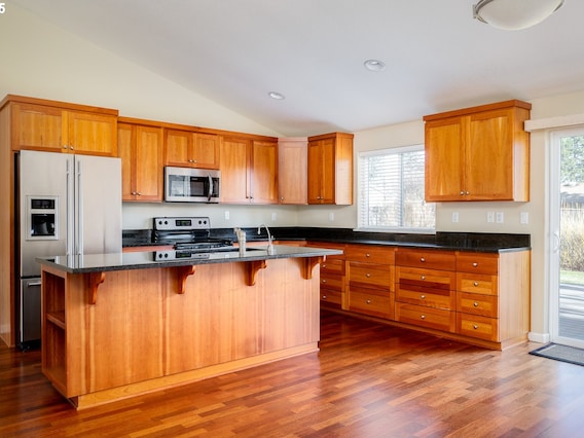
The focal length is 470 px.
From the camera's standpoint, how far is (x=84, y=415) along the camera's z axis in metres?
2.73

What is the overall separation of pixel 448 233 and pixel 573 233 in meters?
1.17

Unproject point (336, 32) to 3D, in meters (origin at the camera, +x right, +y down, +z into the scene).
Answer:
(0.37, -1.55, 3.94)

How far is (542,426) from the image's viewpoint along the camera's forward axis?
261 centimetres

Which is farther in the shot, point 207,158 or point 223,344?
point 207,158

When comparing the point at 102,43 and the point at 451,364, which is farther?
the point at 102,43

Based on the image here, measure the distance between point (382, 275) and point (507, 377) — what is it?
1.80m

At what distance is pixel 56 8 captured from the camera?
182 inches

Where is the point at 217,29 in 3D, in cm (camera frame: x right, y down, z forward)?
(-68, -172, 429)

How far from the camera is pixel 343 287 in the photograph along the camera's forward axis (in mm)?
5480

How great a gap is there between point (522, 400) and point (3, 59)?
5.37 meters

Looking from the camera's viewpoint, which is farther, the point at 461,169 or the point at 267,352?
the point at 461,169

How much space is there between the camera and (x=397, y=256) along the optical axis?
16.0 feet

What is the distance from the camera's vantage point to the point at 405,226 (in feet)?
18.5

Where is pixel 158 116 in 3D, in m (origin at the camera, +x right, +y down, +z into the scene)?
(-1.60, -1.23, 5.66)

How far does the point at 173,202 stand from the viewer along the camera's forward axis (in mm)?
5442

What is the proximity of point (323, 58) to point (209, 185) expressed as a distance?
208 centimetres

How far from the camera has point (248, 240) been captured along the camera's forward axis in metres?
6.09

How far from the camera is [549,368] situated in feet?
11.9

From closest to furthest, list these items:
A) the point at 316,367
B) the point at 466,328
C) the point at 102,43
the point at 316,367 < the point at 466,328 < the point at 102,43

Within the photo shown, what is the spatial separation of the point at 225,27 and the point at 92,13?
141 centimetres

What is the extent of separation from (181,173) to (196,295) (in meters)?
2.42

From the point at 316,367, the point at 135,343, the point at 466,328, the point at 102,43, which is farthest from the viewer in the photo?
the point at 102,43
